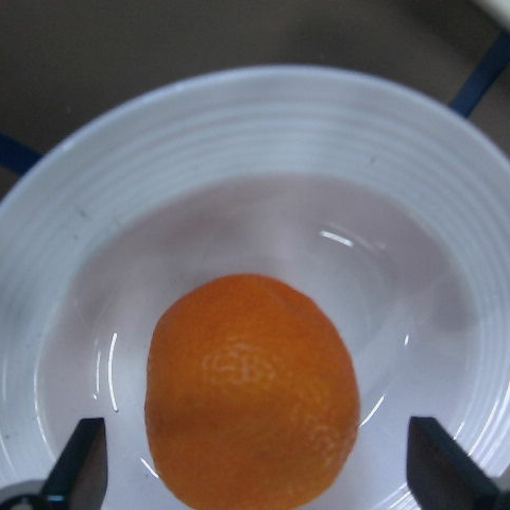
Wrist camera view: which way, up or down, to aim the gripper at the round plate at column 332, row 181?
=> Up.
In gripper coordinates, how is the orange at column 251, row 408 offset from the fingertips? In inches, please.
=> 0.0 inches to the left / 0.3 inches up / 0.0 inches back.
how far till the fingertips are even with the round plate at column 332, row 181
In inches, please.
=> 1.2 inches.
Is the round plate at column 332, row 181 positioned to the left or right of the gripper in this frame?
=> Right.
